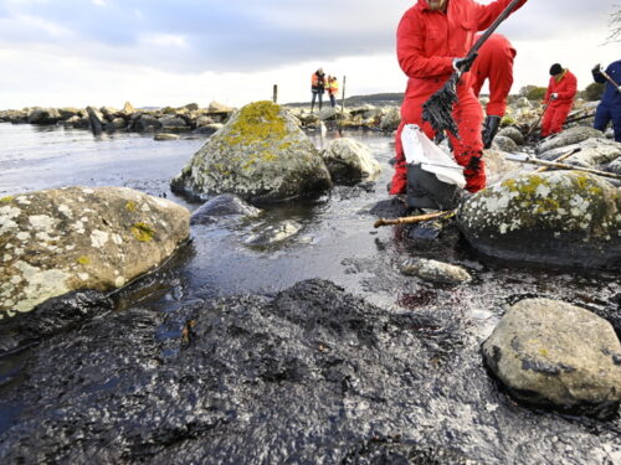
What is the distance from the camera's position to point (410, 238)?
4.33 m

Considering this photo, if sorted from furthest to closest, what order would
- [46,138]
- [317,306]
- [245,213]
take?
[46,138] → [245,213] → [317,306]

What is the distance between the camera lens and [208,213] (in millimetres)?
5604

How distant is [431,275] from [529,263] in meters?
1.11

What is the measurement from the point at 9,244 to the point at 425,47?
516 cm

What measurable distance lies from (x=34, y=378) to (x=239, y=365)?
1.14 m

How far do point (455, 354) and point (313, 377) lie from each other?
0.87 metres

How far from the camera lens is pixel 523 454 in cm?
151

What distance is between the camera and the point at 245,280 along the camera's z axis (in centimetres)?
354

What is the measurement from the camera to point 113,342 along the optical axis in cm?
254

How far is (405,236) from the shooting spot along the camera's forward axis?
14.5ft

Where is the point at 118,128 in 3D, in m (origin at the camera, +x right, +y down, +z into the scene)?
(-13.90, -7.75, 30.34)

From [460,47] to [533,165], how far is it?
4.05 meters

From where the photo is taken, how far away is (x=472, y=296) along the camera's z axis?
2.83 m

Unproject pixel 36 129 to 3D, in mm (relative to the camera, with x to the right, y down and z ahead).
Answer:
(-19565, -7527, 30758)

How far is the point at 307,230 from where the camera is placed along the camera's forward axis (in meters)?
4.99

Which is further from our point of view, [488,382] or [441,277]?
[441,277]

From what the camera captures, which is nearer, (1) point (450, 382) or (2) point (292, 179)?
(1) point (450, 382)

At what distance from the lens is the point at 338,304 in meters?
2.69

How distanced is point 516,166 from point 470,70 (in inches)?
124

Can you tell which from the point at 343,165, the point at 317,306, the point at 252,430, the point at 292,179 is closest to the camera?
the point at 252,430

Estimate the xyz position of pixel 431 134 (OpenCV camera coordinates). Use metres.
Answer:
(1.82, -1.46, 5.33)
